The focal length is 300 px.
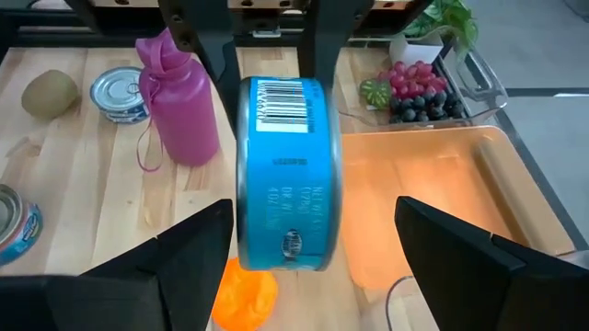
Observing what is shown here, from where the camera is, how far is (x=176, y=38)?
154 millimetres

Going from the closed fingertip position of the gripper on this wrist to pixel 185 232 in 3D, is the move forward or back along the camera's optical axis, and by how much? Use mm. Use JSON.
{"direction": "back", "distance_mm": 33}

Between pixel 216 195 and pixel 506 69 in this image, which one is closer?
pixel 216 195

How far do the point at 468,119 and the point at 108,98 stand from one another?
0.494 meters

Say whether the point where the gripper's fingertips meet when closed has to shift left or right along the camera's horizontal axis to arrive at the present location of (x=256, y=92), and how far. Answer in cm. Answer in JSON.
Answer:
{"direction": "left", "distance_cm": 2.3}

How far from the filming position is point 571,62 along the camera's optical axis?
203.4 cm

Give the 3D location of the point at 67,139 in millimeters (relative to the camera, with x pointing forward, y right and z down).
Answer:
(409, -309, -33)

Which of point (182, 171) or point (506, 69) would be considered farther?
point (506, 69)

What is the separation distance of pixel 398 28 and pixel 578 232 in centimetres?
176.6

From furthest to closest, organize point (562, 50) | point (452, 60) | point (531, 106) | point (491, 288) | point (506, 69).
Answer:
point (562, 50), point (506, 69), point (531, 106), point (452, 60), point (491, 288)

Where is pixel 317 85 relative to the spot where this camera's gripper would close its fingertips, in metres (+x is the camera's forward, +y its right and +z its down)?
(0.003, -0.001, -0.048)

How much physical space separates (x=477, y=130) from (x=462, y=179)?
0.077 metres

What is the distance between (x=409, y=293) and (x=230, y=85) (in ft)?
1.099

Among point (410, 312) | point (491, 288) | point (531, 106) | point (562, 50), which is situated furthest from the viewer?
point (562, 50)

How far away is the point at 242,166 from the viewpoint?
0.095m

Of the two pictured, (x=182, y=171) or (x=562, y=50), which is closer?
(x=182, y=171)

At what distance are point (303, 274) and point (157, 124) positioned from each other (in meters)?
0.240

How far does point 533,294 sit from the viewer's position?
0.054m

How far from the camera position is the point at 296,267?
0.110 metres

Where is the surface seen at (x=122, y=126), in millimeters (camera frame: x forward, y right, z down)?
(429, -244, -53)

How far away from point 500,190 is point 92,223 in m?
0.540

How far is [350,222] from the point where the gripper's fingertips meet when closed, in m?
0.297

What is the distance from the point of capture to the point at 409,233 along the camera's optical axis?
0.316 ft

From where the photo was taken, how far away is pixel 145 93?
0.299 m

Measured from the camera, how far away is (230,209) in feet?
0.334

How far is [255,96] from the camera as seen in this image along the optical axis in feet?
0.341

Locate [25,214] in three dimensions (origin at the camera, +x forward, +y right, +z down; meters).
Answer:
(0.320, -0.288, 0.056)
